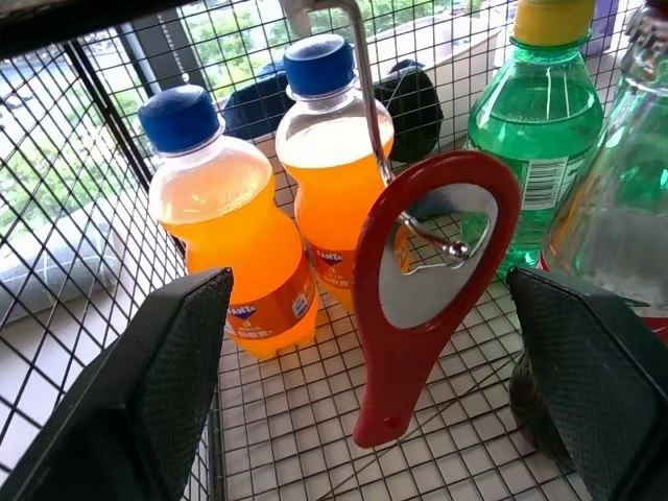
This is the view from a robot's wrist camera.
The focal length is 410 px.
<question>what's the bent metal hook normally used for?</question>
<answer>hanging things up</answer>
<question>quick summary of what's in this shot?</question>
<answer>A black gripper is around a red teardrop-shaped piece with a hole and a metal hook through it, in a wire mesh basket with several drink bottles behind it.</answer>
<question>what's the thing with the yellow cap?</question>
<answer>a green plastic drink bottle</answer>
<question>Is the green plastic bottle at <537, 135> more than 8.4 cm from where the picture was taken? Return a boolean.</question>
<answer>true</answer>
